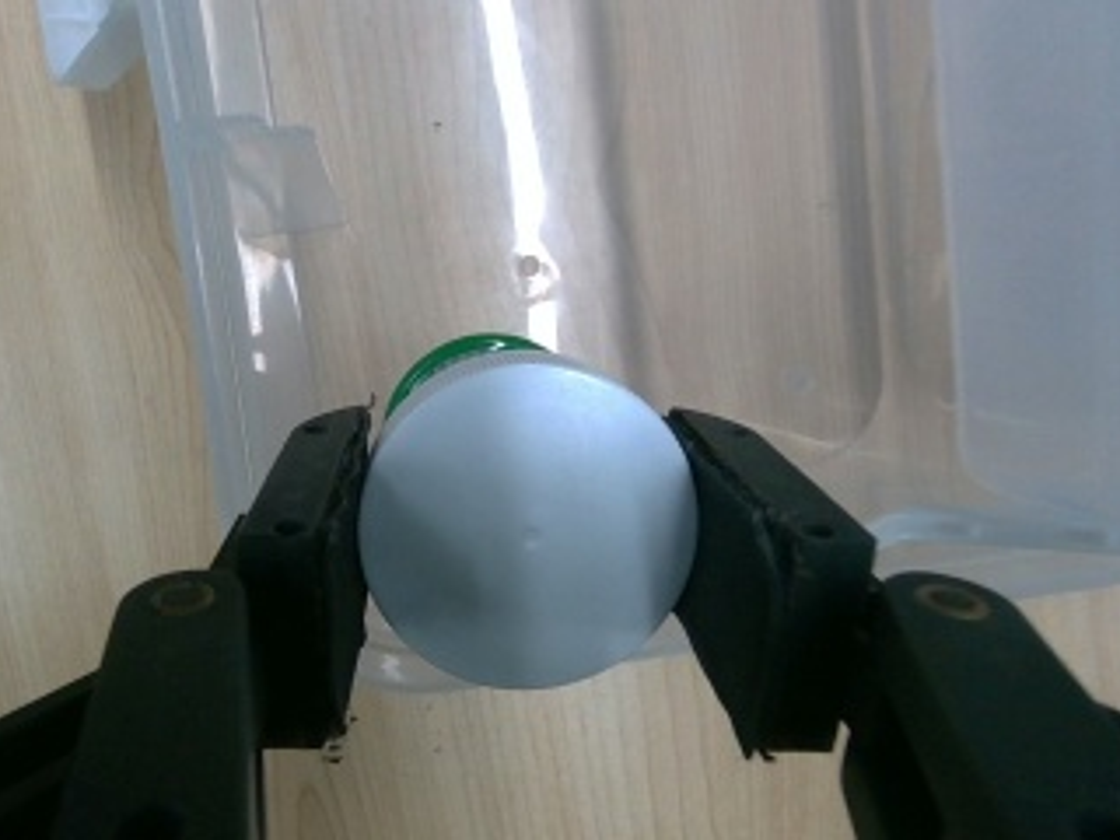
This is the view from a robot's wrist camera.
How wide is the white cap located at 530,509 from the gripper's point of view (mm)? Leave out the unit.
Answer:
39
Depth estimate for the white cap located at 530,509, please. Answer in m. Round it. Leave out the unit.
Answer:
0.08
